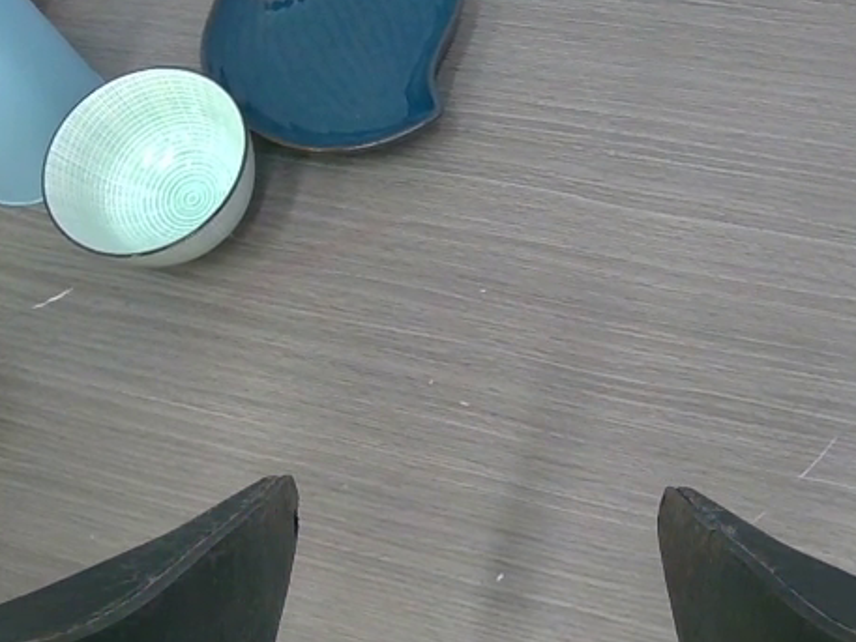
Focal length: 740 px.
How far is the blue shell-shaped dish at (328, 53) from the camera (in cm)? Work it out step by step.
True size ≈ 14.1 cm
Edges: (203, 58), (441, 58)
Size in pixels = 441 - 203 = 238 px
Depth = focal length · true size / size in pixels = 740 · 14.1 / 238 = 43.8 cm
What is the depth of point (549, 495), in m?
0.367
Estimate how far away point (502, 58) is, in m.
0.436
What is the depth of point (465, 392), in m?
0.386
